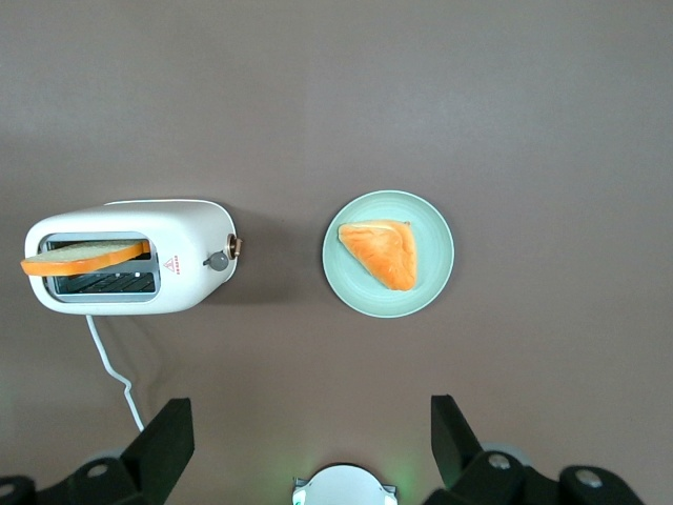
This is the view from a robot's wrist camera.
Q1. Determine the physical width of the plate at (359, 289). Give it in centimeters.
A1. 19.8

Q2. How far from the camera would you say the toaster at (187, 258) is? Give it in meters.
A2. 0.484

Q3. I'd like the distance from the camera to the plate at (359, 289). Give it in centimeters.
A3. 63.9

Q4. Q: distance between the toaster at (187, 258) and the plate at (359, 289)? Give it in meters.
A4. 0.268

